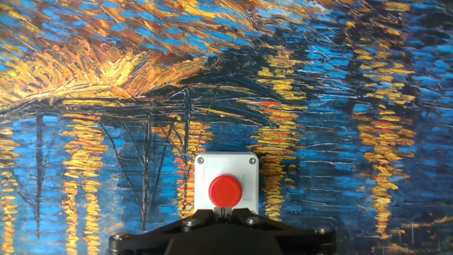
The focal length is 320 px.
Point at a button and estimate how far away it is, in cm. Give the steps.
Location: (226, 189)
Edge pixels: (208, 191), (241, 191)
Apparent size = 241 - 208 = 33 px
Physical size ≈ 3.2 cm
Depth = focal length × physical size / apparent size = 320 × 3.2 / 33 = 31.0 cm
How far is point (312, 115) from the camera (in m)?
0.39
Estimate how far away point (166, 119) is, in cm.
39.3
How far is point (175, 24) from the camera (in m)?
0.39
